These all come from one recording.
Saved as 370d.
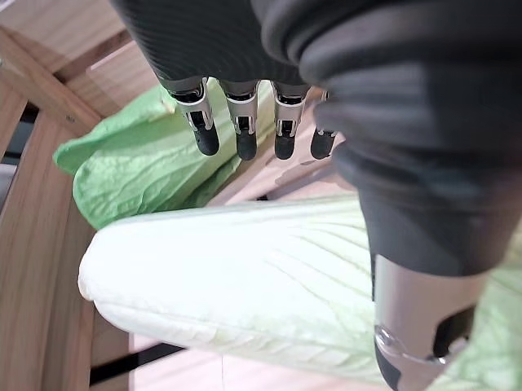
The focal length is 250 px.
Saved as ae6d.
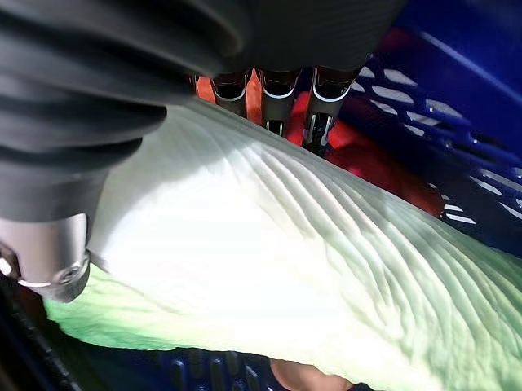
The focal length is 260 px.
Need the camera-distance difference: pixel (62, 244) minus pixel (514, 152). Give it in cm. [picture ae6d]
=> Around -6.4 centimetres.
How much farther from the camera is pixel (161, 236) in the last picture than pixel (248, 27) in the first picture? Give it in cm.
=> 3.7 centimetres.
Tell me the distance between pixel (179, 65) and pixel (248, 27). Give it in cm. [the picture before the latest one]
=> Around 3.1 centimetres.
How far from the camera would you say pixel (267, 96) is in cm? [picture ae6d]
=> Around 13.8 centimetres.
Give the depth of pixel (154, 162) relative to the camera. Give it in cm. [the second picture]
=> Around 10.3 centimetres.
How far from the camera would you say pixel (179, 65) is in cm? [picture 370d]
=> Around 8.5 centimetres.
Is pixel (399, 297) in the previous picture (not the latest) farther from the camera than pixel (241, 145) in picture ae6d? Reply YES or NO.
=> NO.
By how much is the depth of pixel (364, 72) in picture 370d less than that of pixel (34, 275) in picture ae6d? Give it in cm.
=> 2.9 centimetres.
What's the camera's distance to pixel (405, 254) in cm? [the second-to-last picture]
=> Around 6.2 centimetres.
